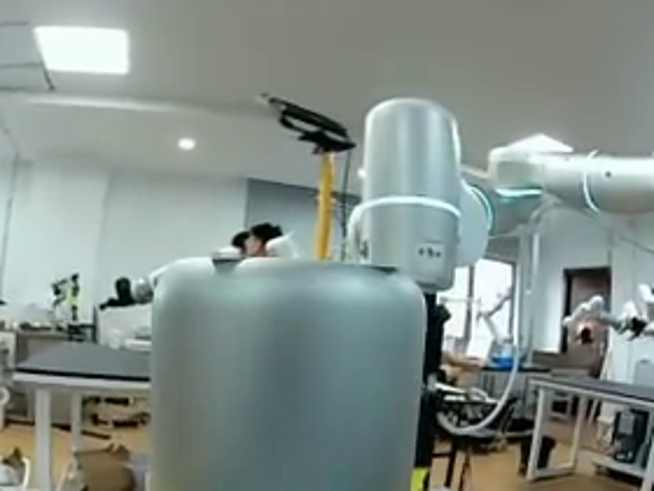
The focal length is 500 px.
Of the two, pixel [234, 171] and pixel [290, 52], the farther is pixel [234, 171].
Of pixel [624, 162] and pixel [575, 33], nearest the camera position is pixel [624, 162].
The depth of pixel [367, 40] is 279 centimeters.
Pixel [573, 316] is at a depth of 327 centimeters.
